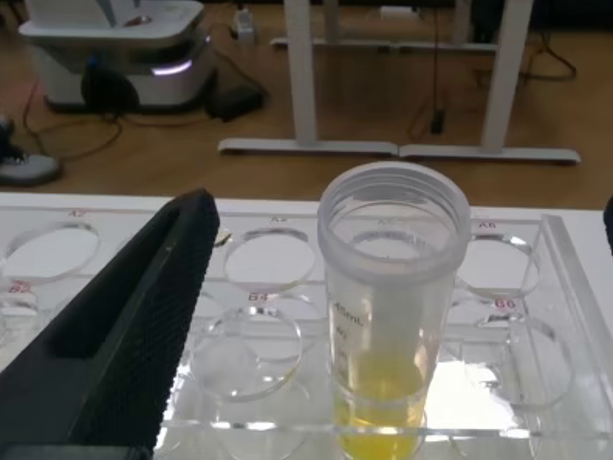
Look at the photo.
Operator: What's the 3D distance the spot at column 537, row 53 to the spot at column 476, row 84? Round it. Reply in plain English.
Robot: About 0.5 m apart.
Operator: What's the 3D distance the spot at column 192, row 123 to the spot at column 54, row 366? Round it. Reply in plain English.
Robot: About 1.9 m apart.
Operator: What's the 3D distance the spot at column 324, row 138 to the spot at column 27, row 127? Round it. Reply in plain English.
Robot: About 1.1 m apart.
Operator: What's the depth to the spot at column 27, row 127? Round it. Reply in plain English.
Robot: I'd say 1.9 m.
Operator: i need the depth for the spot at column 476, row 84
Round it. Reply in plain English.
Robot: It's 2.0 m away.
